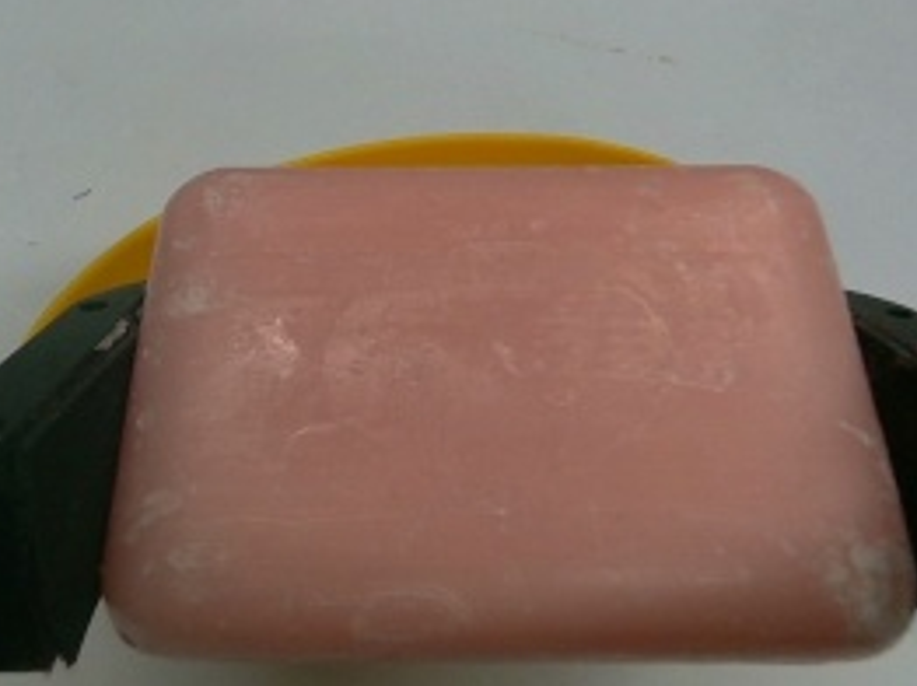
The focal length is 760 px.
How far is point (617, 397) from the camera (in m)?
0.072
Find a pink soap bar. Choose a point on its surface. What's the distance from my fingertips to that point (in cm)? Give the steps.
Where the fingertips would meet: pixel (471, 330), depth ≈ 11.4 cm
Pink soap bar: pixel (502, 442), depth ≈ 7.1 cm
Ahead = object depth - fingertip depth = 7.1 - 11.4 = -4.3 cm
Right of the fingertips ≈ -0.1 cm
Down from the fingertips ≈ 0.8 cm
Distance = √(ahead² + right² + down²) = √((-4.3)² + (-0.1)² + 0.8²) = 4.4 cm
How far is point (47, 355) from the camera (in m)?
0.075
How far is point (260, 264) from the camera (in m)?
0.080
